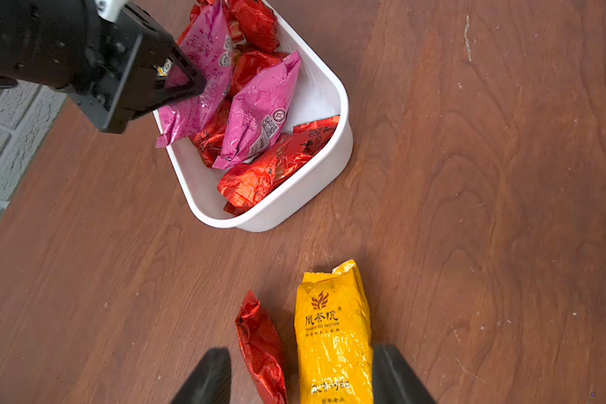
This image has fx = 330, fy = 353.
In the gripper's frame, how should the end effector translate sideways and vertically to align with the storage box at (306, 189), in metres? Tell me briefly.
You'd move 0.001 m left and 0.044 m down.
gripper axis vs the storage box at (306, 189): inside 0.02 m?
no
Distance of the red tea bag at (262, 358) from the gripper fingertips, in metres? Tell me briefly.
0.154 m.
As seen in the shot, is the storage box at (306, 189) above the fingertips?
Yes.
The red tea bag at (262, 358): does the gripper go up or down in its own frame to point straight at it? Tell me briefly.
Move down.
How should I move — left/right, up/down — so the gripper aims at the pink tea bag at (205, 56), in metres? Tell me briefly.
0.095 m left and 0.046 m up should do it.
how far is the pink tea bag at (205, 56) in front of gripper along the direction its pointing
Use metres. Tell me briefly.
The pink tea bag at (205, 56) is 0.257 m ahead.
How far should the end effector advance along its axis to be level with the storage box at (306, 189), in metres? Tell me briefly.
0.185 m or so.
